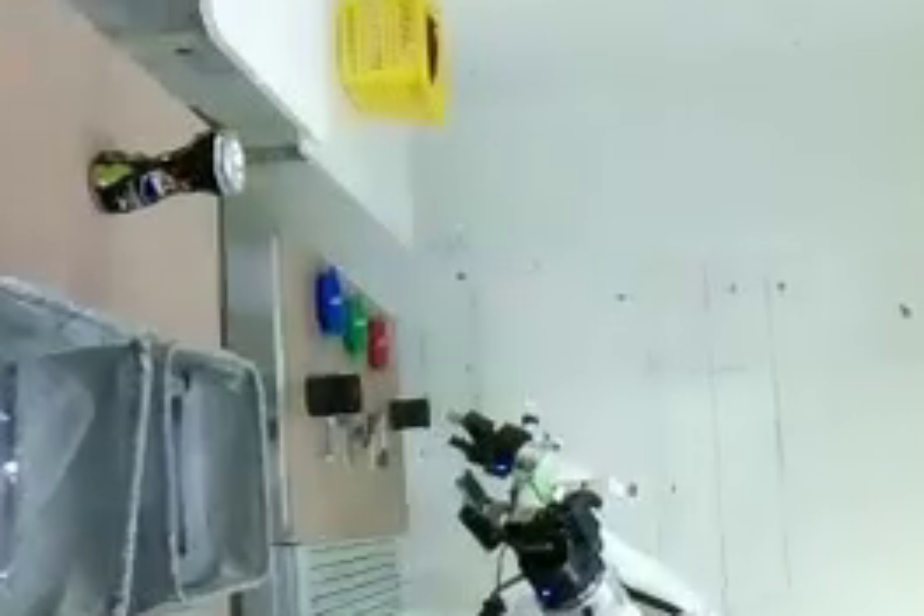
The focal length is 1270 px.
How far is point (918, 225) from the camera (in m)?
3.765
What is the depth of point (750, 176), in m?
3.908
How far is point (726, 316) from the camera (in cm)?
387.9
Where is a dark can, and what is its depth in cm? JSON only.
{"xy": [208, 169], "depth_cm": 107.8}
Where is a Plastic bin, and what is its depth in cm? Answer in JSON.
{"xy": [208, 519], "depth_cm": 127.9}
